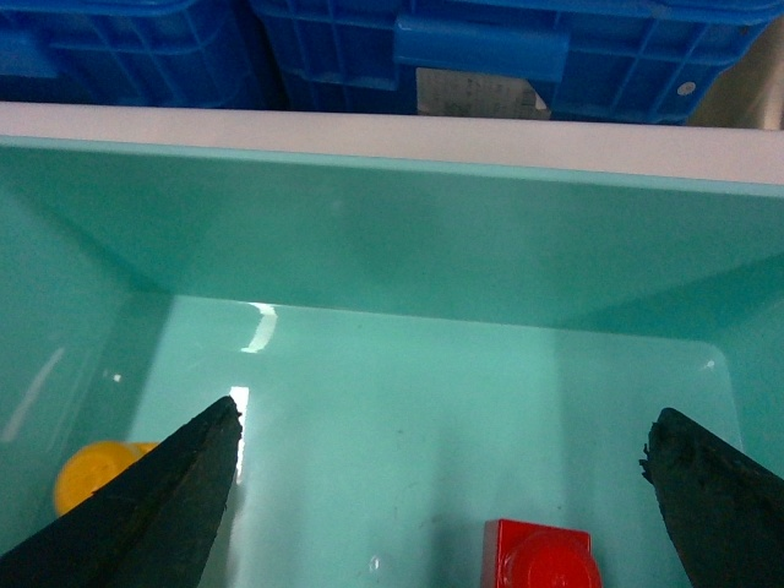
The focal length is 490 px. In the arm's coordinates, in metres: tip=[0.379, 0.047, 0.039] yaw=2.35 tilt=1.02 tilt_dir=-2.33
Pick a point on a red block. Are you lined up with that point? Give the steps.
Red block: at (539, 557)
Spot straight below the gripper: (436, 491)
Offset right in the image ≈ 0.028 m
Offset up in the image ≈ -0.025 m
Image right, in the arm's axes = (cos(yaw), sin(yaw)) = (cos(2.35), sin(2.35)) = (-0.703, 0.711)
Image up, in the arm's axes = (-sin(yaw), cos(yaw)) = (-0.711, -0.703)
Move = offset right · image right + offset up · image up = 0.028 · (-0.703, 0.711) + (-0.025) · (-0.711, -0.703) = (-0.002, 0.037) m
New position = tip + move = (0.379, 0.047) + (-0.002, 0.037) = (0.377, 0.084) m
Length of the move = √((-0.002)² + 0.037²) = 0.037 m
Lined up (within 0.02 m)? 0.037 ≥ 0.02, so no
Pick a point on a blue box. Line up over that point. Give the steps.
Blue box: at (331, 49)
Spot straight below the gripper: (436, 491)
Offset right in the image ≈ -0.064 m
Offset up in the image ≈ 0.275 m
Image right, in the arm's axes = (cos(yaw), sin(yaw)) = (cos(2.35), sin(2.35)) = (-0.703, 0.711)
Image up, in the arm's axes = (-sin(yaw), cos(yaw)) = (-0.711, -0.703)
Move = offset right · image right + offset up · image up = -0.064 · (-0.703, 0.711) + 0.275 · (-0.711, -0.703) = (-0.151, -0.239) m
New position = tip + move = (0.379, 0.047) + (-0.151, -0.239) = (0.228, -0.192) m
Length of the move = √((-0.151)² + (-0.239)²) = 0.283 m
Lined up to begin with (within 0.02 m)? 0.283 ≥ 0.02, so no
